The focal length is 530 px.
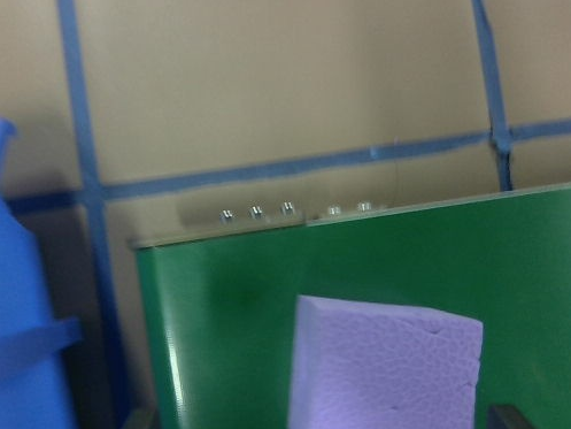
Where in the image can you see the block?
(387, 393)

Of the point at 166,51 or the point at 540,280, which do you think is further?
the point at 166,51

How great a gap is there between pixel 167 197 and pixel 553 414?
224 millimetres

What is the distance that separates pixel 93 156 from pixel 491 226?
0.706 feet

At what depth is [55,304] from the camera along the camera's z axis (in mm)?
298

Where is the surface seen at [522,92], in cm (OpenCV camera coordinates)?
(14.1, -7.3, 32.1)

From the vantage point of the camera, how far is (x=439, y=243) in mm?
242

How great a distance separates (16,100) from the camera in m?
0.302

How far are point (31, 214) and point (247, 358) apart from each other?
156mm

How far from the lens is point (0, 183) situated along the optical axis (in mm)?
299

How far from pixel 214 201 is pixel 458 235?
136 millimetres

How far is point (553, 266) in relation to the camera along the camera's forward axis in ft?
0.803

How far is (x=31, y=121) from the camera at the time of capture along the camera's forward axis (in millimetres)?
302

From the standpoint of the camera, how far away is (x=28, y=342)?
0.235 metres

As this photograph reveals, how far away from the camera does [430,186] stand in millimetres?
314

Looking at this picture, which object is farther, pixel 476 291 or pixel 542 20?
pixel 542 20

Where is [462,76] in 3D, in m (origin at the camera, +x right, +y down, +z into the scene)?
(0.105, -0.082, 0.319)
